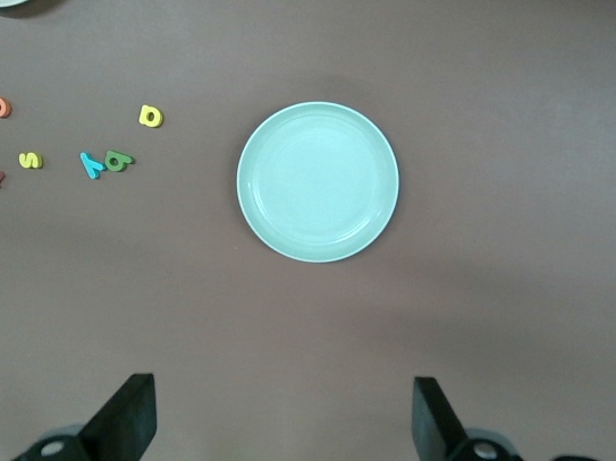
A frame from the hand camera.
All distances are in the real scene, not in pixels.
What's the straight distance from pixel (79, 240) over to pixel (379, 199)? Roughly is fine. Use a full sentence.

The distance separating pixel (79, 240) and pixel (379, 199) is roughly 41cm.

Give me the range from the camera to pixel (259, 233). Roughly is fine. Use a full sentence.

Pixel (259, 233) sits 56cm from the camera.

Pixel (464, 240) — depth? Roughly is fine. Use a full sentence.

The camera's distance to pixel (464, 240) comes out to 57cm.

